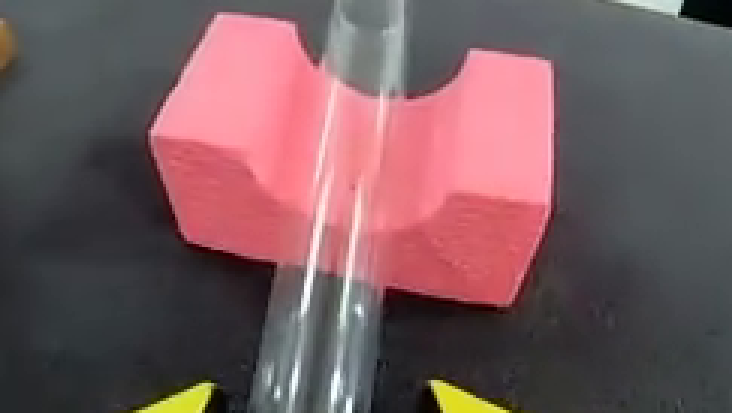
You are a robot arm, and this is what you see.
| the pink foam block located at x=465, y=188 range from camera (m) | 0.115 |
